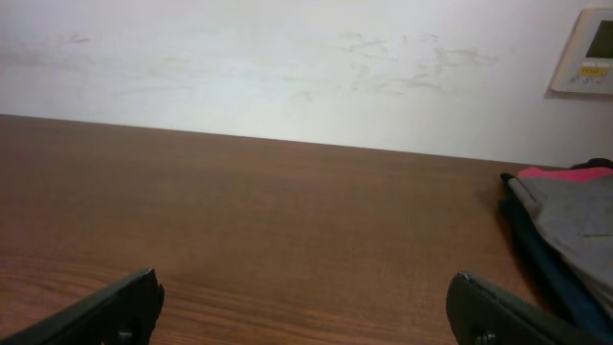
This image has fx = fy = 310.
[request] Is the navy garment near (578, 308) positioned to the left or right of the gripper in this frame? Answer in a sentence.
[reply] The lateral correction needed for the navy garment near (578, 308) is to the right.
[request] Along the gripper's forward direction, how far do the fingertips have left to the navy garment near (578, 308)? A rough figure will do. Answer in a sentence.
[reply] The fingertips would come level with the navy garment near (578, 308) after a forward move of 13 centimeters.
